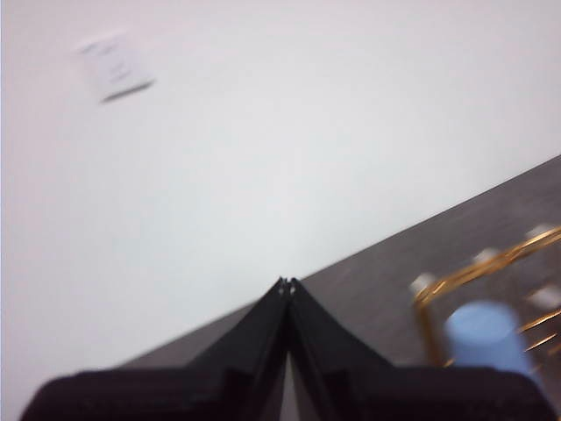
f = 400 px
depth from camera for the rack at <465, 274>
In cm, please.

42.8 cm from the camera.

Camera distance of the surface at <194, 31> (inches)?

The surface at <194, 31> sits about 27.9 in away.

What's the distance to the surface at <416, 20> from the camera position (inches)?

About 32.0 in from the camera.

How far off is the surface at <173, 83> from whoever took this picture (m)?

It's roughly 0.710 m from the lens.

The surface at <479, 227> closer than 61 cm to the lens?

No

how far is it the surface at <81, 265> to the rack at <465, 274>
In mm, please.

The distance is about 626 mm.

